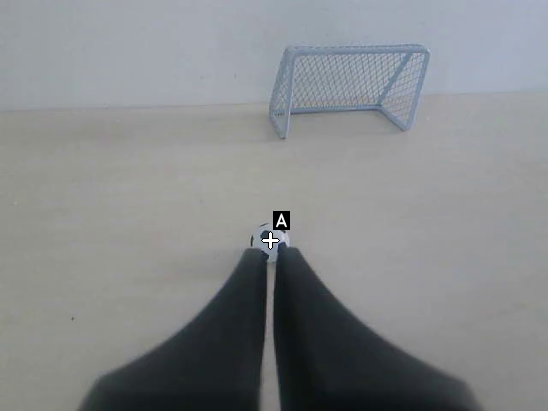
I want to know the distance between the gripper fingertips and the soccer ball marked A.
about 0.246 m
